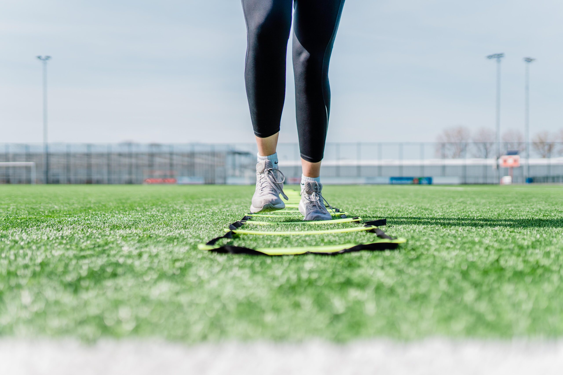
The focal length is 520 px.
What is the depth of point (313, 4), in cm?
158.3
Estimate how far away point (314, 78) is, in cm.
163.3
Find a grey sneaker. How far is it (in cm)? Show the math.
Position in the image: (268, 188)
Opposite edges: (266, 211), (269, 160)
Size in the image = sqrt((269 - 266)^2 + (211 - 160)^2) = 51 px
Actual size: about 16.5 cm
Distance = focal length * actual size / size in the image = 520 * 16.5 / 51 = 168.2 cm
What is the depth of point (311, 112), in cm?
166.3
